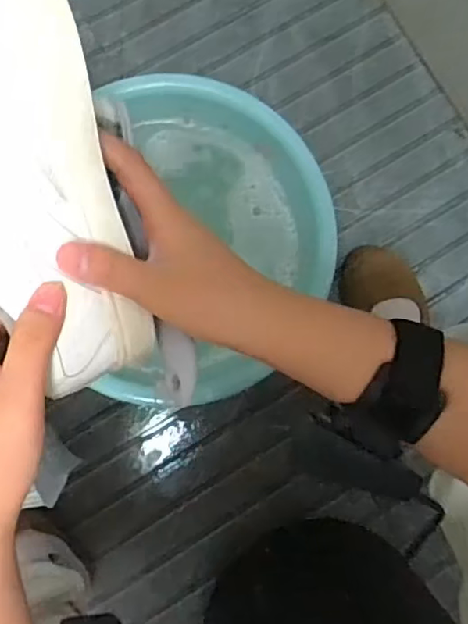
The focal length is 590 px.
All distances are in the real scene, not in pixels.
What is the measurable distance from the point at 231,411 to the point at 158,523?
0.17 m

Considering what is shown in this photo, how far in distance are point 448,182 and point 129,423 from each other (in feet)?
1.77

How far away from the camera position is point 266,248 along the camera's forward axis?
74.1 centimetres

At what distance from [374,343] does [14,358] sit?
17.9cm

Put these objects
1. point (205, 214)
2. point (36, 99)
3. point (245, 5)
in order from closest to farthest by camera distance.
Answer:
point (36, 99) → point (205, 214) → point (245, 5)

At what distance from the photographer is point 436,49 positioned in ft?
2.64

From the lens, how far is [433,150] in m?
0.83

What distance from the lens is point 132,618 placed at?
2.531 ft

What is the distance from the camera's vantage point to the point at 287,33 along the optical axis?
81.8 centimetres

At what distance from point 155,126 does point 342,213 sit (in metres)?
0.28

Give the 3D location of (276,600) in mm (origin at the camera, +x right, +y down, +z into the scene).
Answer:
(43, 307, 675)

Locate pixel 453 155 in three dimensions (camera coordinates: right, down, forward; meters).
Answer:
(0.300, -0.217, 0.828)

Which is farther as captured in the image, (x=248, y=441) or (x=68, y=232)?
(x=248, y=441)

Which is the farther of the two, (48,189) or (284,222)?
(284,222)

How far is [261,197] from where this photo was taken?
2.437ft

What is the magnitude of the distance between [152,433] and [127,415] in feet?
0.13

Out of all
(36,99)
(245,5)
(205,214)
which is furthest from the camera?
(245,5)

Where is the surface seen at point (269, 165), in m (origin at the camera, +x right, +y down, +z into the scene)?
(0.044, -0.186, 0.740)

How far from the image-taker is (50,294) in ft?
0.91

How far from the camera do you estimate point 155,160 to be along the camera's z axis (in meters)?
0.73

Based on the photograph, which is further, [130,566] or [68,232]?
[130,566]

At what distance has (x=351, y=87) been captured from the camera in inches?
32.46

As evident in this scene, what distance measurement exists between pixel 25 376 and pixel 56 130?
0.12 m
